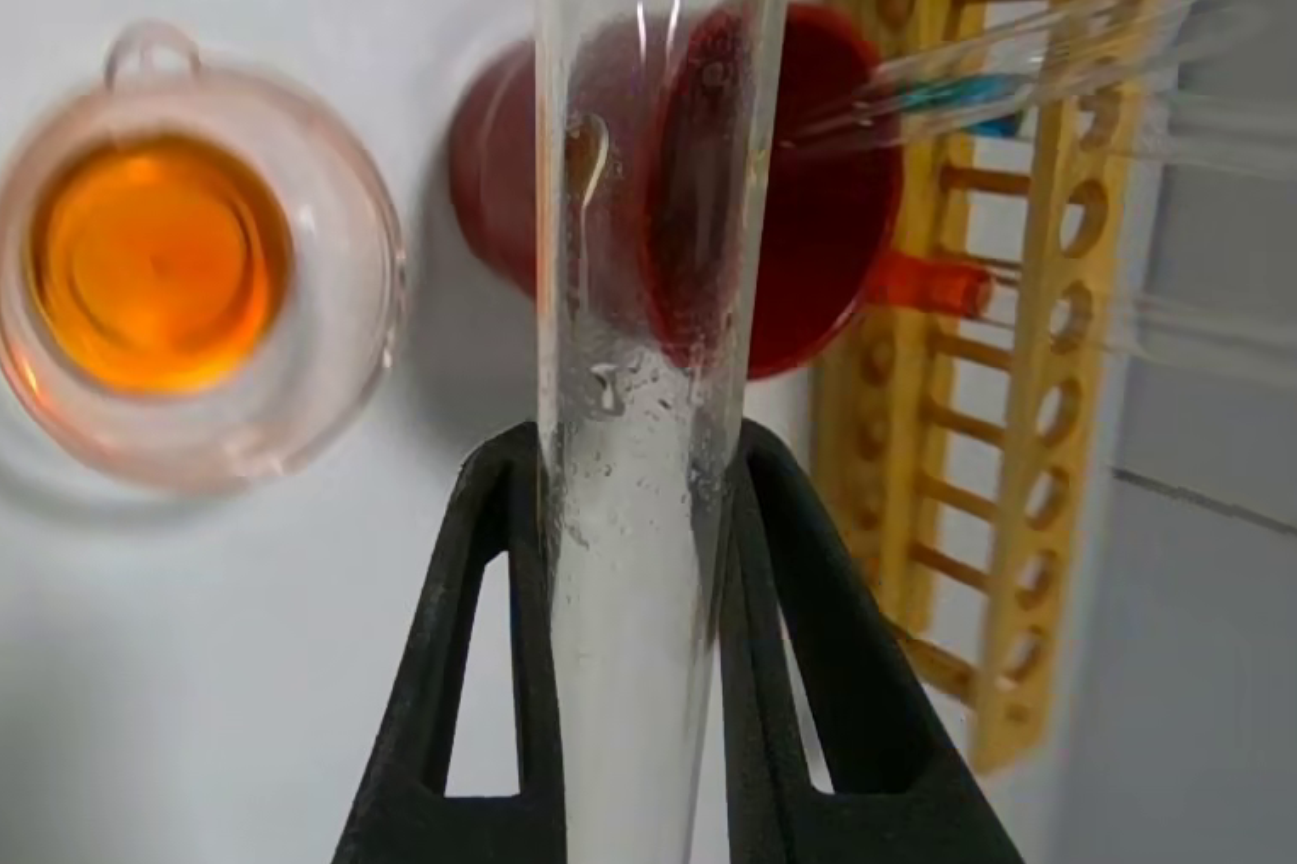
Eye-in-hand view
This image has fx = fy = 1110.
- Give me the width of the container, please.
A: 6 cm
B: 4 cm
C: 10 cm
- C
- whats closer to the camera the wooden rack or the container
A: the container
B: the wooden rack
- A
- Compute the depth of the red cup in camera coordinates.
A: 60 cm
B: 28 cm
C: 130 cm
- B
